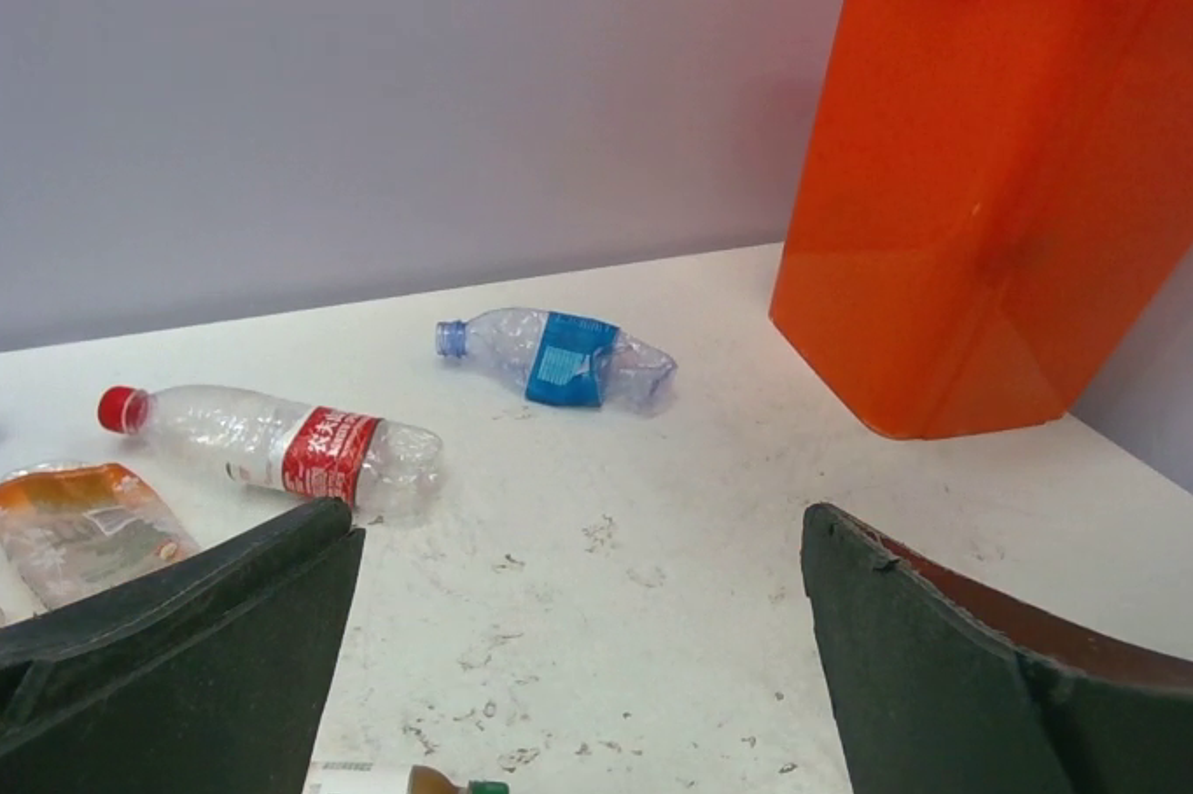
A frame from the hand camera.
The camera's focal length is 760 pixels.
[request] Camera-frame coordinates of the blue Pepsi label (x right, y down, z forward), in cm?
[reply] -2.1, -7.5, 65.3
